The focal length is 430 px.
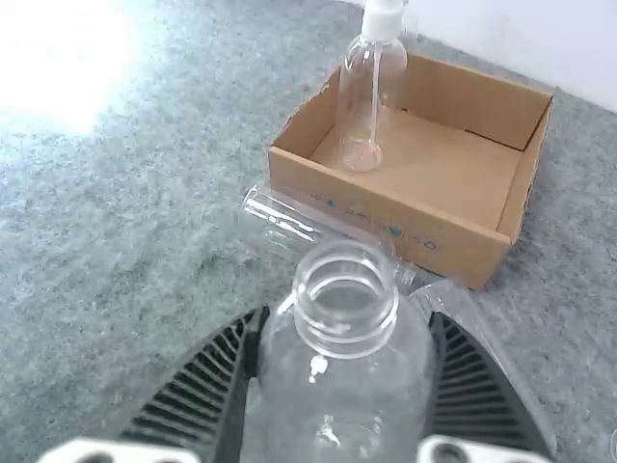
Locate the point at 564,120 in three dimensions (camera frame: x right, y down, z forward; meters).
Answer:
(0.232, -0.105, 0.410)

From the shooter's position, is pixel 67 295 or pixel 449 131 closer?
pixel 67 295

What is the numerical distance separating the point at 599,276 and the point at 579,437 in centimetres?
11.9

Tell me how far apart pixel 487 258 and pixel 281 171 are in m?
0.139

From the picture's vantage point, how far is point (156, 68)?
423 mm

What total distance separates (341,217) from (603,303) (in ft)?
0.607

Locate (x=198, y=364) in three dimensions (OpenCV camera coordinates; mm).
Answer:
(-28, 30, 100)

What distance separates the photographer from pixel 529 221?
0.331 m

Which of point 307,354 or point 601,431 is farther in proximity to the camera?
point 601,431

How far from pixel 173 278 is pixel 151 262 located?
0.020 m

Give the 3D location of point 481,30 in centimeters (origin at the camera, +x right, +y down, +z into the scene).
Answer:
(16.9, -20.9, 45.1)

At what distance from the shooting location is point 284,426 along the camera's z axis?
113 mm

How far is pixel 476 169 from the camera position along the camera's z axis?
0.356m

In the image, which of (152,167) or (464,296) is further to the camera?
(152,167)

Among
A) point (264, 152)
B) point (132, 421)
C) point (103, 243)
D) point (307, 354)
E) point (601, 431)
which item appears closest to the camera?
point (132, 421)

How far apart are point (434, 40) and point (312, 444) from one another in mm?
479

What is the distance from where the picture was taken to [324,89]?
1.079ft

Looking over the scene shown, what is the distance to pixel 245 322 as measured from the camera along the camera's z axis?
11.8 centimetres

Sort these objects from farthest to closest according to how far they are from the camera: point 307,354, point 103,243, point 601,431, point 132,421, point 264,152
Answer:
point 264,152 > point 103,243 > point 601,431 > point 307,354 > point 132,421

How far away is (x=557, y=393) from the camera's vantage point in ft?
0.827

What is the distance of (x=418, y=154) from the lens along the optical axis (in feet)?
1.193

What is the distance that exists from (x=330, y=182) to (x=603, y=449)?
0.213 meters

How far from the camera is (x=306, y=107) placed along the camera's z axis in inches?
12.28
